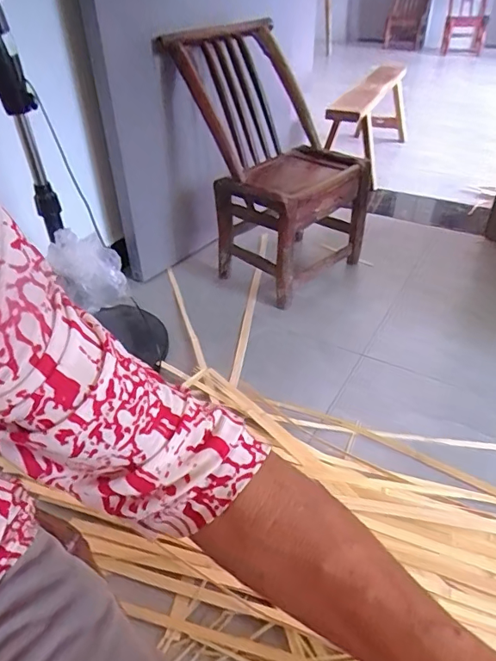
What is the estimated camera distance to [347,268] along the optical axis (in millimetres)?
1551

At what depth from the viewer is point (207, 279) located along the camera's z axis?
1535 mm

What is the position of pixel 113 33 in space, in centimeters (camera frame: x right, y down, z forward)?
(-30.5, -67.1, 108.5)

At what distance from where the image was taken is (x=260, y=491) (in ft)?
0.92

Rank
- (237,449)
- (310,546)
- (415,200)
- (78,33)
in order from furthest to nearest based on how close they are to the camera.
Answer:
(415,200) > (78,33) > (237,449) > (310,546)

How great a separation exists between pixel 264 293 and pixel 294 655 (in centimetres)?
96.1

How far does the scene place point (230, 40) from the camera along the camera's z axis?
4.807 ft

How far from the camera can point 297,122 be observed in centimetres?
157.2

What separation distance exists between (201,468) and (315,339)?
105.4 centimetres

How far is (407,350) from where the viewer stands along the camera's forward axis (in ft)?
3.96

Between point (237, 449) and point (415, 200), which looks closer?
point (237, 449)

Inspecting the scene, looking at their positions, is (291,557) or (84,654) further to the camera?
(84,654)

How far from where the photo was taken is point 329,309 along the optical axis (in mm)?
1434

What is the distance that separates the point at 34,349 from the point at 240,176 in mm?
1175

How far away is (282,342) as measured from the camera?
135.8 cm

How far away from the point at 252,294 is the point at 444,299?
0.54m

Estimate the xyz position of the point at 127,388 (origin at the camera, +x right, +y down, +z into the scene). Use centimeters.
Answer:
(-6.6, 3.2, 26.3)

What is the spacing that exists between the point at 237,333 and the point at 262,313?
0.12 m

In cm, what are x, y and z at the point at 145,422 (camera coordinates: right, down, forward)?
(-5.7, 5.1, 26.7)

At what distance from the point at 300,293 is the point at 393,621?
1.31 meters

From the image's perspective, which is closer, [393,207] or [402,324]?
[402,324]

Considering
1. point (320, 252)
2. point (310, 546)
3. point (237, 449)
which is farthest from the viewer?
point (320, 252)

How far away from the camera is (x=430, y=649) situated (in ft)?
0.72
